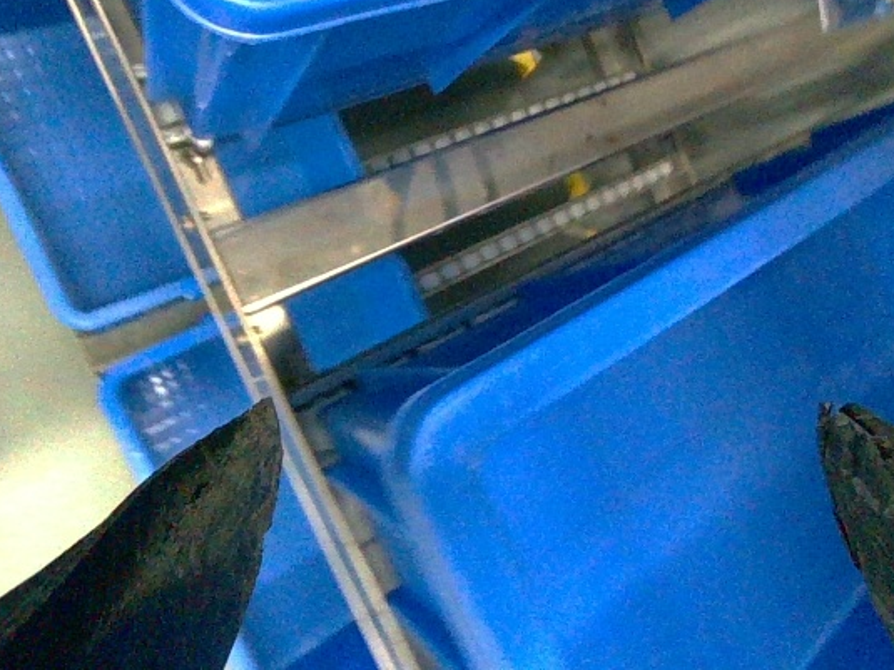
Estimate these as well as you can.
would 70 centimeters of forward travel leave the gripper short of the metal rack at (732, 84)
no

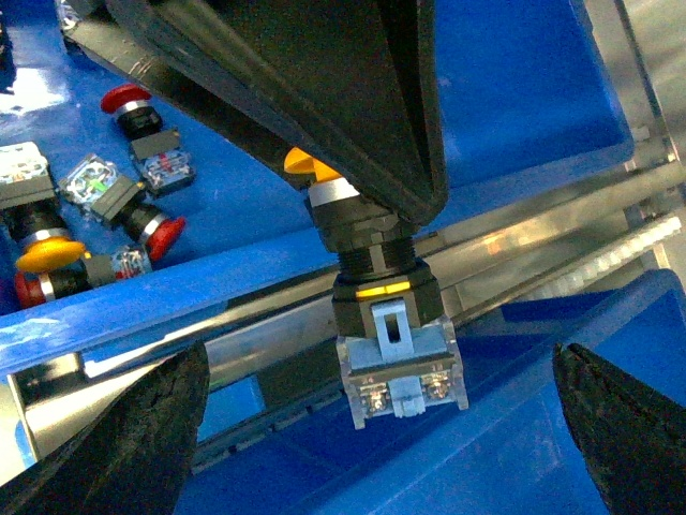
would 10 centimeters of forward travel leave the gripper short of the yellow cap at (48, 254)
yes

